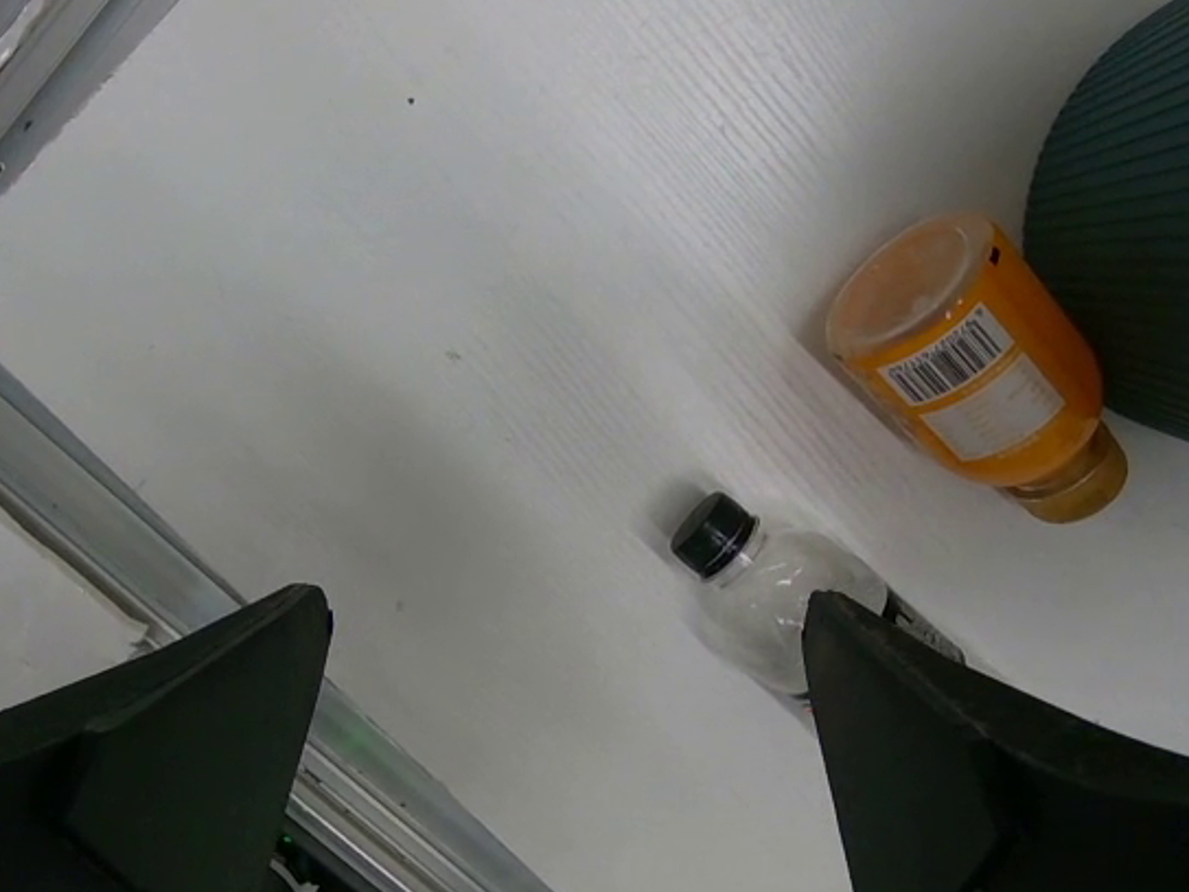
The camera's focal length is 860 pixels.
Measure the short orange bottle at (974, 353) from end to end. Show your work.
Real span ≈ 12.4 cm
Opposite edges: (875, 254), (1115, 494)
Apparent span = √((1115 − 875)² + (494 − 254)²) = 339 px
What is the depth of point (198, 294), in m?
0.329
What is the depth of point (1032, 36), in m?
0.307
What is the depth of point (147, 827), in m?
0.092
